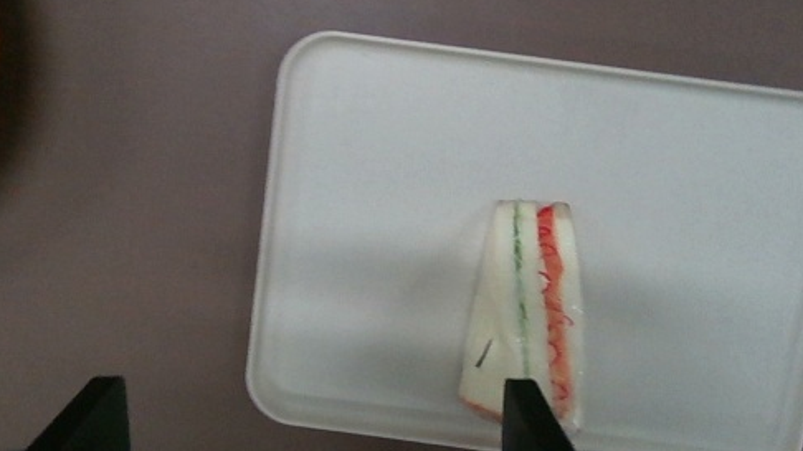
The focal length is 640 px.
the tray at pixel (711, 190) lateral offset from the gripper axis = Right 9 inches.
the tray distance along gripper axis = 10 inches.
